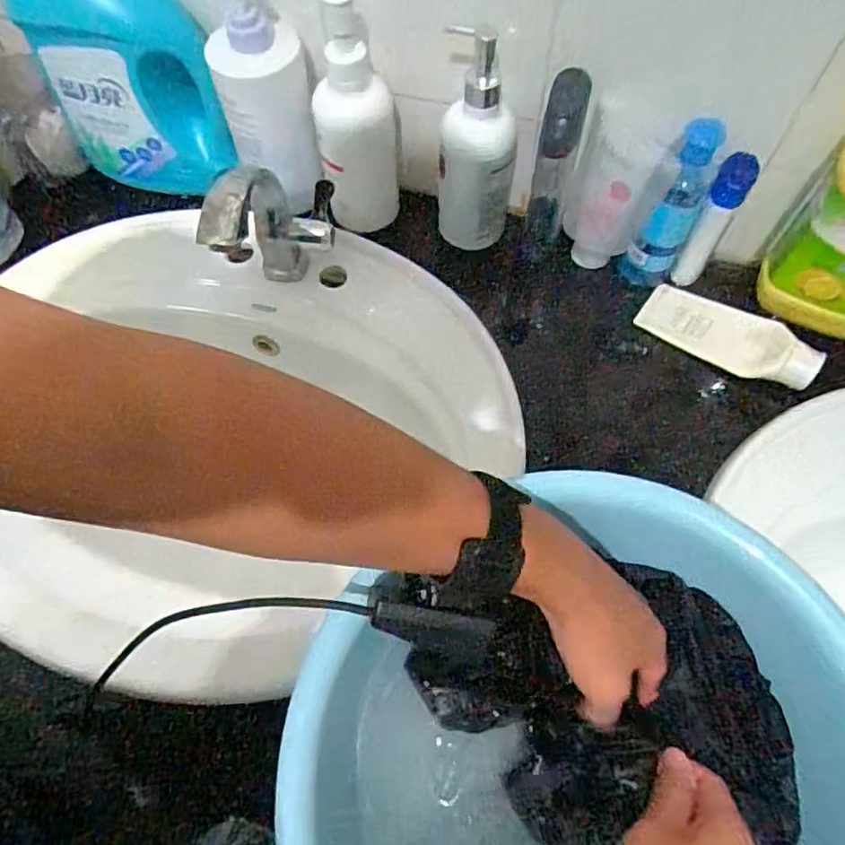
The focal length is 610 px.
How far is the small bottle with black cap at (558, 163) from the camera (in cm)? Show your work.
Edge pixels: (576, 66), (532, 258)
Actual span ≈ 17.8 cm
Span in the image = √((576 - 532)² + (258 - 66)²) = 197 px
Distance from the camera = focal length × actual span / span in the image = 610 × 17.8 / 197 = 55.1 cm
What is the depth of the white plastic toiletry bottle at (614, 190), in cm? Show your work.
Edge pixels: (644, 99), (590, 269)
Actual span ≈ 15.9 cm
Span in the image = √((644 - 590)² + (269 - 99)²) = 178 px
Distance from the camera = focal length × actual span / span in the image = 610 × 15.9 / 178 = 54.5 cm
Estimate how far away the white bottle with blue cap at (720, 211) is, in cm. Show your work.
Edge pixels: (751, 153), (673, 284)
Actual span ≈ 13.5 cm
Span in the image = √((751 - 673)² + (284 - 153)²) = 152 px
Distance from the camera = focal length × actual span / span in the image = 610 × 13.5 / 152 = 54.2 cm
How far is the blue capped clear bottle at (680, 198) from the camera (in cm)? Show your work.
Edge pixels: (717, 119), (635, 285)
Actual span ≈ 16.0 cm
Span in the image = √((717 - 635)² + (285 - 119)²) = 185 px
Distance from the camera = focal length × actual span / span in the image = 610 × 16.0 / 185 = 52.8 cm
